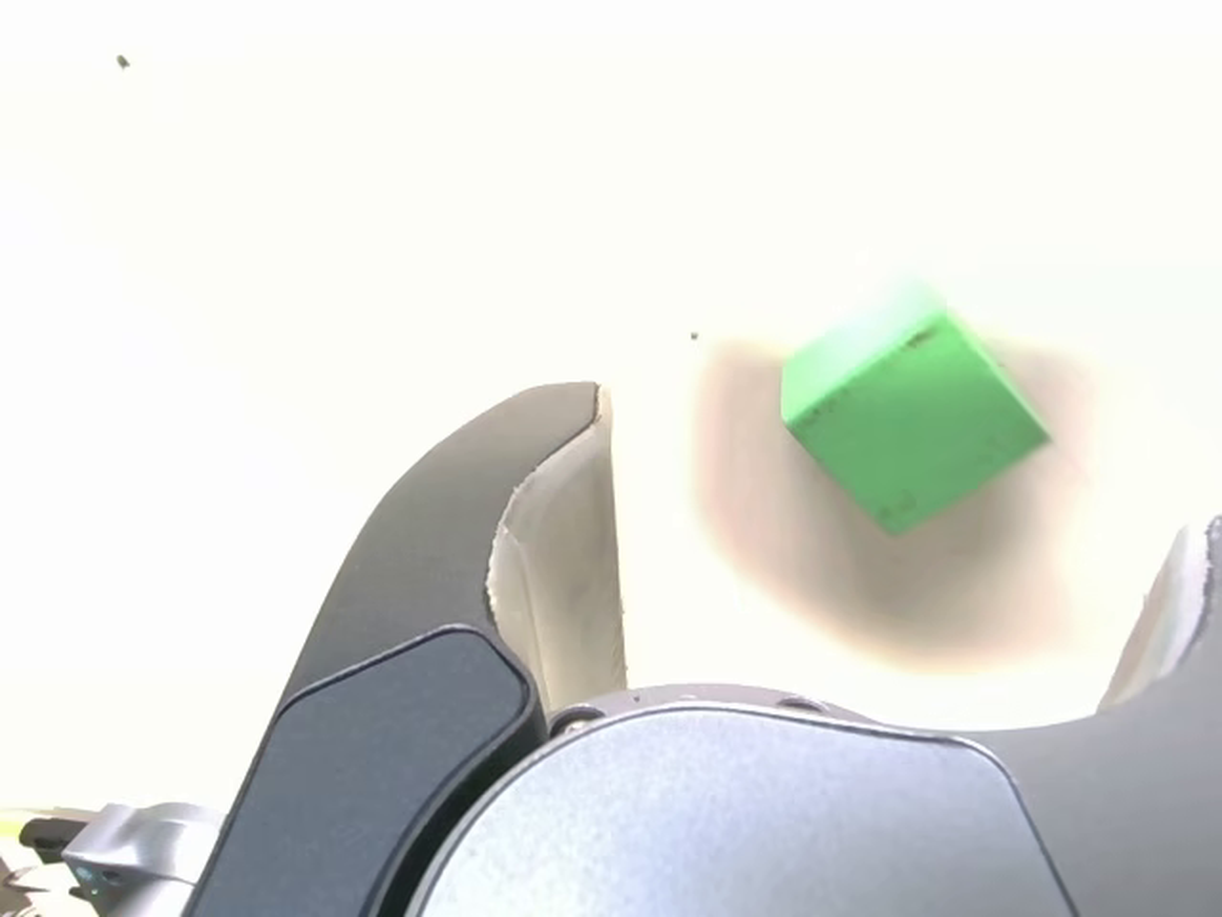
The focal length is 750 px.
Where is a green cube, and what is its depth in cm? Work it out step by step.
Pixel: (898, 400)
Edge pixels: (846, 324), (962, 497)
Span in the image = sqrt((962 - 846)**2 + (497 - 324)**2) = 208 px
True span ~ 4.8 cm
Depth = focal length * true span / span in the image = 750 * 4.8 / 208 = 17.3 cm
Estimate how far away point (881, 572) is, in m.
0.222
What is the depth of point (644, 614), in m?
0.249
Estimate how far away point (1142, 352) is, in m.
0.179
